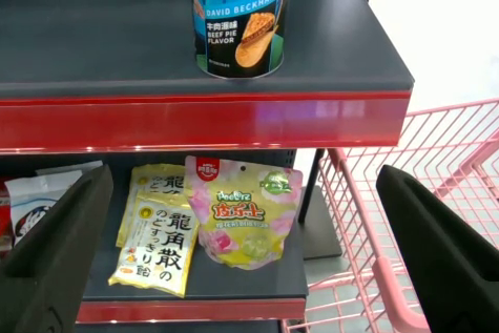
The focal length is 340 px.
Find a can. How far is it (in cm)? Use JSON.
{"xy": [240, 25], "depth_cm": 22.1}
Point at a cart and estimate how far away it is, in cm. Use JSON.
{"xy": [484, 150], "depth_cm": 62.6}
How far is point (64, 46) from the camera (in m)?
0.29
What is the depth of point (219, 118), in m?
0.27
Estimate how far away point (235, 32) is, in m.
0.22
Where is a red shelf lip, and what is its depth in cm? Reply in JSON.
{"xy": [183, 310], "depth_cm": 59.4}
